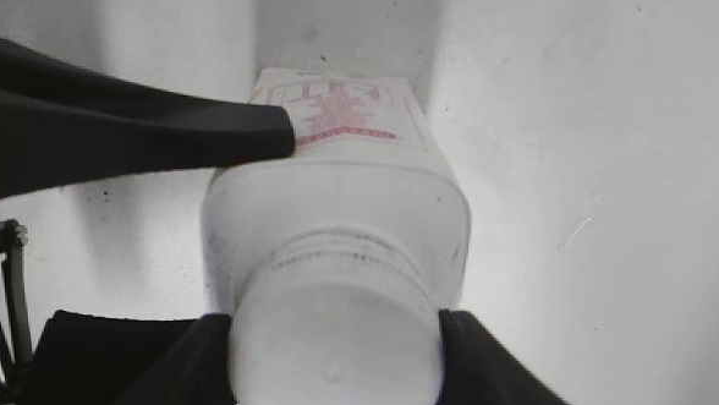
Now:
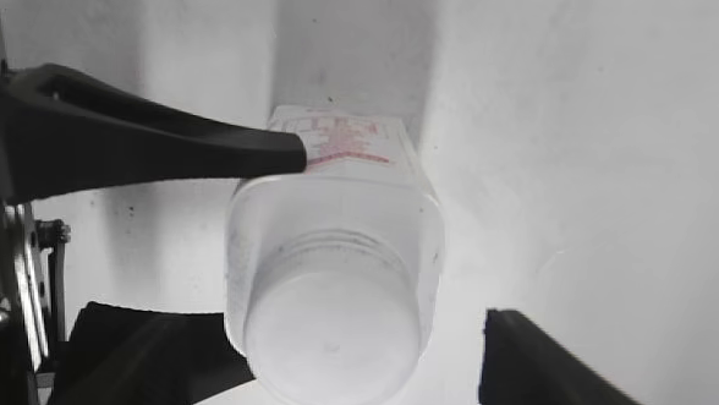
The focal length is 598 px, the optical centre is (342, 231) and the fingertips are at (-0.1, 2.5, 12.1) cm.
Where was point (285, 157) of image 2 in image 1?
[268, 139]
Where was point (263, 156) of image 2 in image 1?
[241, 139]
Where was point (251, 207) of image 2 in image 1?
[231, 203]
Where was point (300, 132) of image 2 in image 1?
[288, 103]
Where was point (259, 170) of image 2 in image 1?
[238, 157]
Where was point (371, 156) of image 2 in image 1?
[374, 131]
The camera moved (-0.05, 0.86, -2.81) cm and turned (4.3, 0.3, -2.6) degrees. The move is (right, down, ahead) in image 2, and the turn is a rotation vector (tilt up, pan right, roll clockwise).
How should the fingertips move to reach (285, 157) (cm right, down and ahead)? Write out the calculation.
Same point in image 1: (268, 139)
Lens distortion: small
Without the rotation = (268, 139) rotated by (-4.3, -0.3, 2.6) degrees = (269, 181)
Disparity in y = 181 − 157 = 24 px
Pixels from centre = 181 − 231 = -50 px
Depth = (focal length × move down − pixels from centre × move ahead) ÷ disparity = (598 × 0.86 − (-50) × (-2.81)) ÷ 24 = (514.28 − 140.5) ÷ 24 = 373.78 ÷ 24 = 15.6 cm
Right of the camera = (x − centre x) × depth ÷ focal length = (285 − 342) × 15.6 ÷ 598 = -1.5 cm
Down from the camera = (y − centre y) × depth ÷ focal length = (157 − 231) × 15.6 ÷ 598 = -1.9 cm
From the fingertips = (right, down, depth) − fingertips = (-1.5, -1.9, 15.6) − (-0.1, 2.5, 12.1) = (-1.4, -4.4, 3.5) cm
Is that point where the fingertips would close? no
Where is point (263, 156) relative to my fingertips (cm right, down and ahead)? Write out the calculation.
Same point in image 1: (241, 139)
Lens distortion: small
Without the rotation = (241, 139) rotated by (-4.3, -0.3, 2.6) degrees = (242, 180)
Disparity in y = 180 − 156 = 24 px
Pixels from centre = 180 − 231 = -51 px
Depth = (focal length × move down − pixels from centre × move ahead) ÷ disparity = (598 × 0.86 − (-51) × (-2.81)) ÷ 24 = (514.28 − 143.31) ÷ 24 = 370.97 ÷ 24 = 15.5 cm
Right of the camera = (x − centre x) × depth ÷ focal length = (263 − 342) × 15.5 ÷ 598 = -2.0 cm
Down from the camera = (y − centre y) × depth ÷ focal length = (156 − 231) × 15.5 ÷ 598 = -1.9 cm
From the fingertips = (right, down, depth) − fingertips = (-2.0, -1.9, 15.5) − (-0.1, 2.5, 12.1) = (-1.9, -4.4, 3.4) cm
Is that point where the fingertips would close? no
